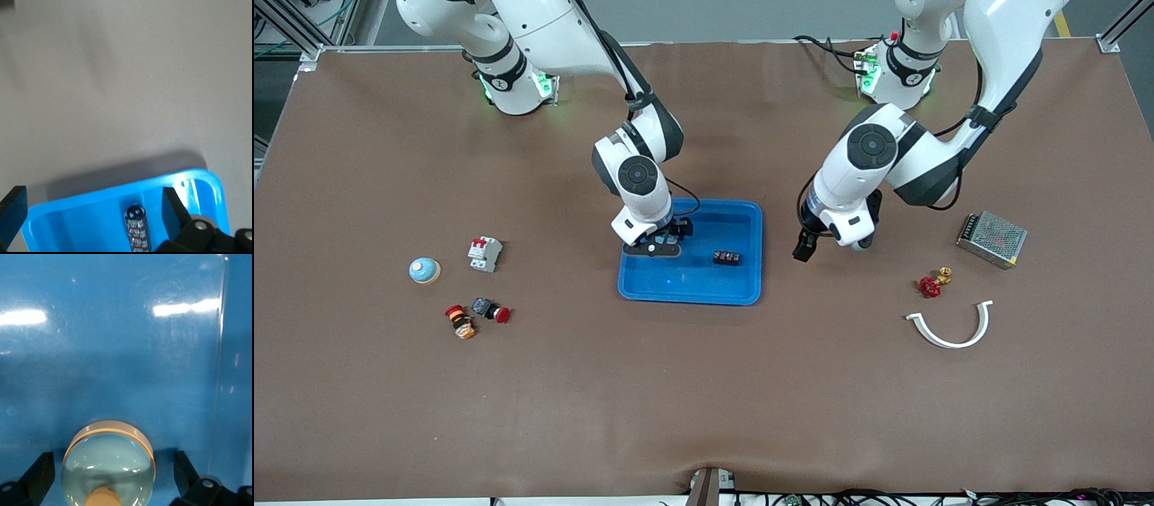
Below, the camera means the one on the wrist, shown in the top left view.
1. how much do we translate the arm in the plane perpendicular to the gripper's axis to target the capacitor at [136, 229]
Answer in inches. Return JSON. Positive means right and up.
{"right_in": 1.8, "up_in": -4.0}
2. What's the forward offset of the capacitor at [136, 229] from the fingertips along the tool axis, in inches? Return JSON.
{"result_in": 4.8}
